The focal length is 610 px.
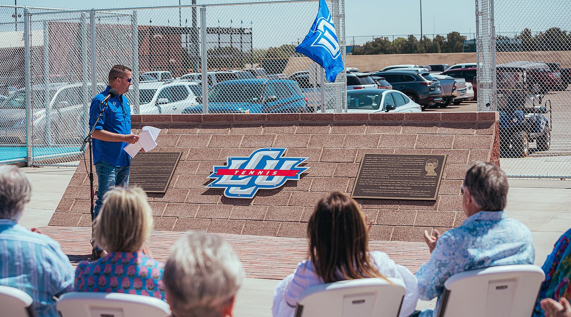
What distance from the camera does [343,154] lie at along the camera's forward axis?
8000 mm

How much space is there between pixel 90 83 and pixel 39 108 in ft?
5.21

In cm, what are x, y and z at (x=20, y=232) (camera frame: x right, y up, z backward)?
(-136, -38, -314)

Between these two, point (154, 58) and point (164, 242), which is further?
point (154, 58)

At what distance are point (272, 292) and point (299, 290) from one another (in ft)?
7.86

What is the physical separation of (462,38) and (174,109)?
4617 centimetres

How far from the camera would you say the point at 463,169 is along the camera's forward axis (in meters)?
7.32

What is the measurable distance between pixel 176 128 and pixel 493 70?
17.0 ft

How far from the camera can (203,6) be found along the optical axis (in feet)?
32.9

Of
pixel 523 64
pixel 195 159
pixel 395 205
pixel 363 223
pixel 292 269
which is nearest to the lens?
pixel 363 223

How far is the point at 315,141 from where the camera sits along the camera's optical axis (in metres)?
8.30

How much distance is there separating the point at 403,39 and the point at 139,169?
5146 centimetres

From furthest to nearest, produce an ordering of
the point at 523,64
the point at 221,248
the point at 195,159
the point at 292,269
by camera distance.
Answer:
the point at 523,64 → the point at 195,159 → the point at 292,269 → the point at 221,248

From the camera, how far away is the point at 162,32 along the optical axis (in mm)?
11680

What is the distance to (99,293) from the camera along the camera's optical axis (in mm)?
2727

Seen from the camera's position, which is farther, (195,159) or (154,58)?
(154,58)

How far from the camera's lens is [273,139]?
851 centimetres

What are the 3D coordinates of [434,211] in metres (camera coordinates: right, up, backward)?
(1.71, -0.61, -7.01)

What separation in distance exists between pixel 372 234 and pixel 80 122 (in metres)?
9.49

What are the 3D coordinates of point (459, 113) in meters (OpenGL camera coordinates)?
(2.26, 0.58, -7.91)

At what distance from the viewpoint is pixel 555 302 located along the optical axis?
2578 mm

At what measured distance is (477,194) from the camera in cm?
326

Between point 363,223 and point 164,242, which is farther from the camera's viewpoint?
point 164,242
